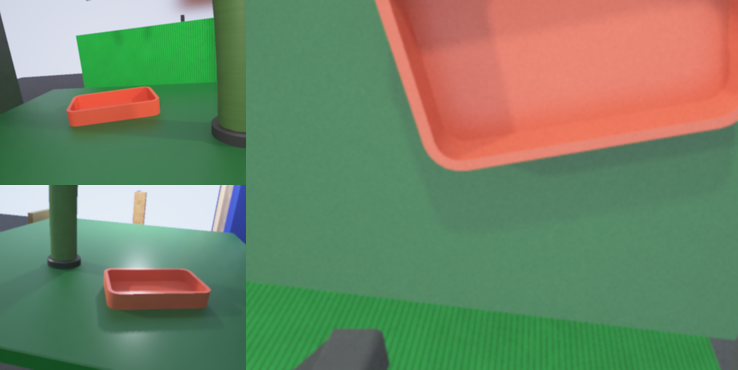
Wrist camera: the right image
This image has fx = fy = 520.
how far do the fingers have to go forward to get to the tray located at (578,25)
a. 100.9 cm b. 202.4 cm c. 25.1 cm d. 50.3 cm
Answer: c
